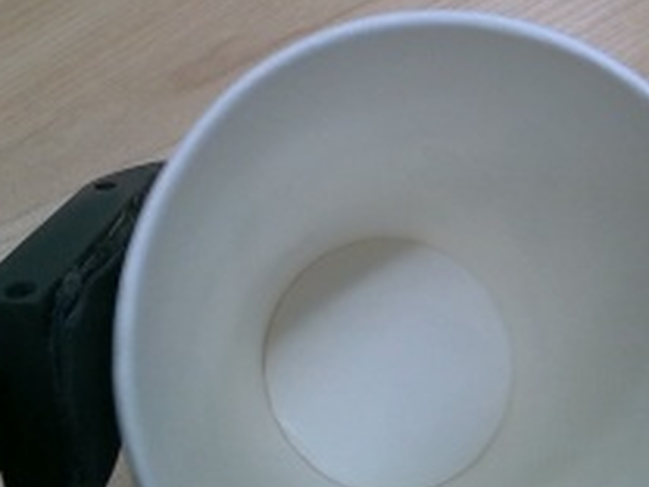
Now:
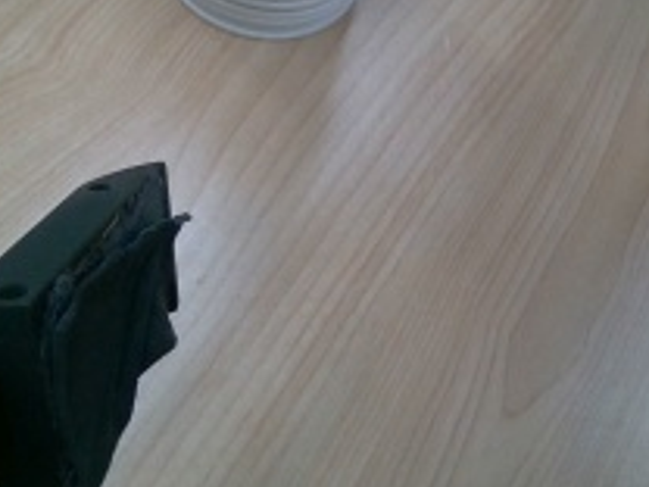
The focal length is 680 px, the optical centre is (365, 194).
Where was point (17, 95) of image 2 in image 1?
out of view
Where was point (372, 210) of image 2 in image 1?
out of view
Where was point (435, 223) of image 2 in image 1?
out of view
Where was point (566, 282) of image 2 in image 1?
out of view
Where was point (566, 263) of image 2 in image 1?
out of view
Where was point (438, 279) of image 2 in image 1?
out of view
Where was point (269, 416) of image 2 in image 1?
out of view
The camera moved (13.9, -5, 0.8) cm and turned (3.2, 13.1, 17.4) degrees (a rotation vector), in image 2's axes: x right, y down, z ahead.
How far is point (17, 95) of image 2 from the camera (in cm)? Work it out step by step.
Match in image 1: out of view, so can't triangulate
Depth ≈ 20.4 cm
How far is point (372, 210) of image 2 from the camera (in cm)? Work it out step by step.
Match in image 1: out of view, so can't triangulate
Depth ≈ 21.3 cm
